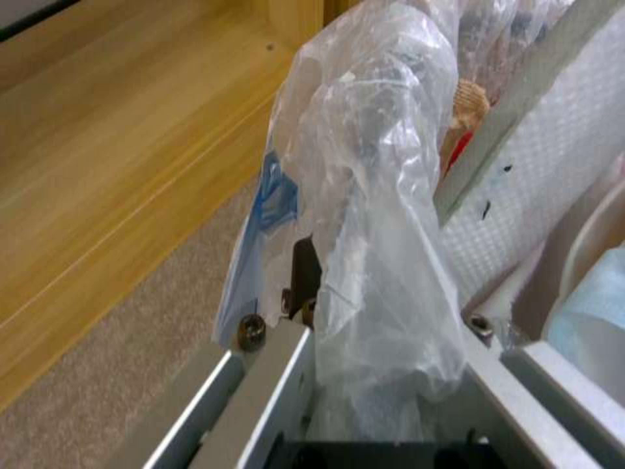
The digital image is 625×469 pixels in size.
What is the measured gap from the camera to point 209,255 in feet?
1.490

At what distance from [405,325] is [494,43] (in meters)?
0.131

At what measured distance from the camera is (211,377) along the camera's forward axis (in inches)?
3.14

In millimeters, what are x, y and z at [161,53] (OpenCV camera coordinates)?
(-237, -215, 502)

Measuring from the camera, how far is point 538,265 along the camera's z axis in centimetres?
14.1

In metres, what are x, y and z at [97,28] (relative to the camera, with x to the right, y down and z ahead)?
(-0.356, -0.258, 0.528)

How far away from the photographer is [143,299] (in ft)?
1.402

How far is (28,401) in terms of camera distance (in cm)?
37.6

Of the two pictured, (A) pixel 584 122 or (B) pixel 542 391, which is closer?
(B) pixel 542 391

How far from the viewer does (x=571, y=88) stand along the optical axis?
99mm

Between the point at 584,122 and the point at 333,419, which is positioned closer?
the point at 333,419

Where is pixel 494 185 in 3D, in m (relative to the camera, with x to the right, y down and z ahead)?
(0.066, -0.014, 0.115)

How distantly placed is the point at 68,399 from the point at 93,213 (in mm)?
168

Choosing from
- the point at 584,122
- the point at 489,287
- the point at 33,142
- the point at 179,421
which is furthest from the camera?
the point at 33,142

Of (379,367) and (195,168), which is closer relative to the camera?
(379,367)

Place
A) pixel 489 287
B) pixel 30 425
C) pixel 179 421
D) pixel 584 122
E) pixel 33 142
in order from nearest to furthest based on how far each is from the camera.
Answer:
1. pixel 179 421
2. pixel 584 122
3. pixel 489 287
4. pixel 30 425
5. pixel 33 142

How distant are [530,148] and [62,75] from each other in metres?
0.607

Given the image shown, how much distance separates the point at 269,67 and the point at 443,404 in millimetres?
470

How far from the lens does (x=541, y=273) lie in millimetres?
142

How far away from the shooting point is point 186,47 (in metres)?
0.507

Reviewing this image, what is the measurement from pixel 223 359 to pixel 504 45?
0.543ft

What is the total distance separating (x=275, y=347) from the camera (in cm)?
8.6

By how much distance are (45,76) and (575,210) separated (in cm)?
64.4
